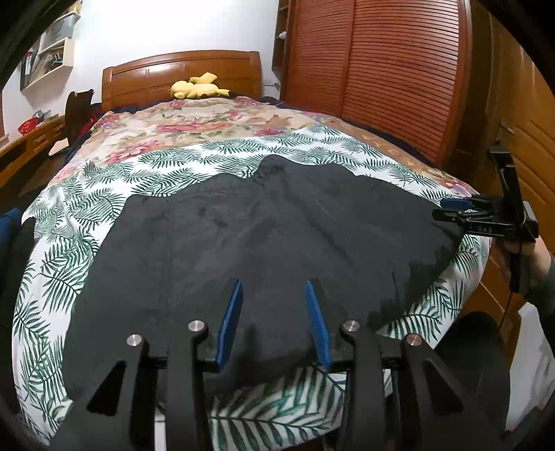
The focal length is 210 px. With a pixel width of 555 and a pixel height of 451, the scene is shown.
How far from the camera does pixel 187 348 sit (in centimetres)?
6.1

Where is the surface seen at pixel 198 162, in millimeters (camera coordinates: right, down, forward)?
(-198, -174, 504)

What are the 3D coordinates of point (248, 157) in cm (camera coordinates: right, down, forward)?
(-7.3, -19.6, 54.6)

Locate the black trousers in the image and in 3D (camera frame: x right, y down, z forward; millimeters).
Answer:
[263,250], at (-13, 20, 217)

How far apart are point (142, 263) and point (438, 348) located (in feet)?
1.251

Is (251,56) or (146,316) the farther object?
(251,56)

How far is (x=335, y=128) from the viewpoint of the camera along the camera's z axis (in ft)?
2.487

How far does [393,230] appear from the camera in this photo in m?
0.248

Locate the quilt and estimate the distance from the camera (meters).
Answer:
(194, 121), 0.970 meters

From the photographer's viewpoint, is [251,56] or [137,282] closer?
[137,282]

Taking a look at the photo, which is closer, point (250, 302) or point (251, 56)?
point (250, 302)

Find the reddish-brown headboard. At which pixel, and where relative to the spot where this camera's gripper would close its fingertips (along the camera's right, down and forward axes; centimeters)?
[173, 74], offset (-86.0, -133.8, 114.5)

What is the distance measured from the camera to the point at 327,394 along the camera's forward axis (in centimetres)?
14.1

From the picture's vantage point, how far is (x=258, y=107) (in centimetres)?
126.4

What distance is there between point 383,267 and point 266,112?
1094 mm

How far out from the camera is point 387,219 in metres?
0.270

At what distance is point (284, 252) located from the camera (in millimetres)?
214

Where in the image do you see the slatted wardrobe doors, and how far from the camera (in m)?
[381,69], 0.740 m

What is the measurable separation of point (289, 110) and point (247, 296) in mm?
1097

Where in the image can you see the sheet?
(69,263)

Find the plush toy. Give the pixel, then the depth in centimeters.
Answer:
(195, 89), 131.4 centimeters

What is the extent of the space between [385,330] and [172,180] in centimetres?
47.6

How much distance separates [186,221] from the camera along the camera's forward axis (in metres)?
0.265
